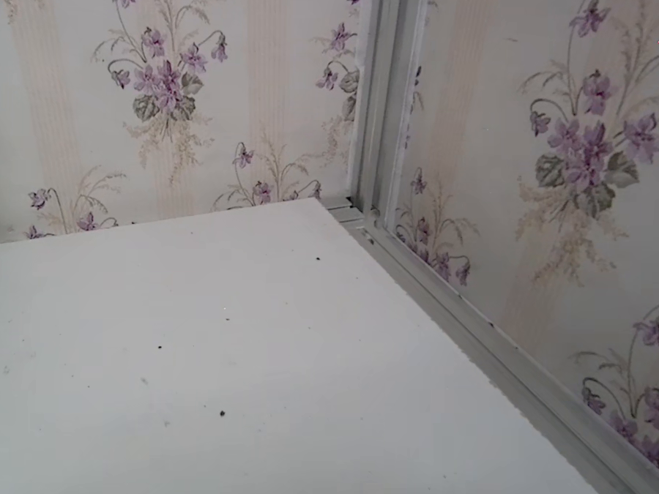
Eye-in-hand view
what's the real distance point (321,6) to point (198,403)
Answer:
364 millimeters
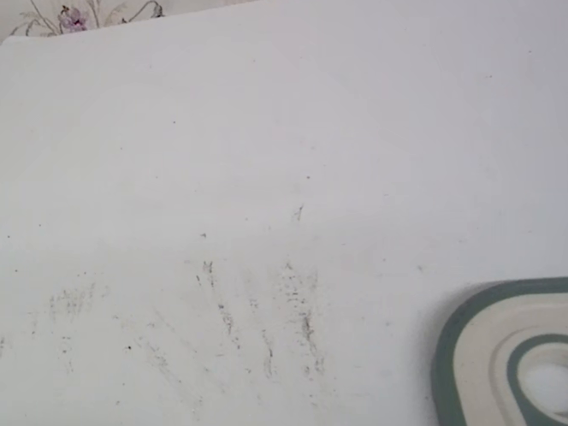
what's the real distance point (562,93) to point (107,201)
Answer:
224 millimeters
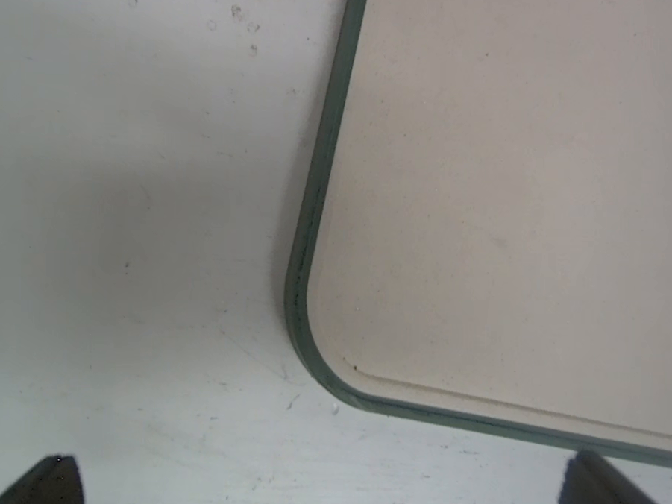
what's the real distance point (120,446) to point (216,382)
Answer:
33 millimeters
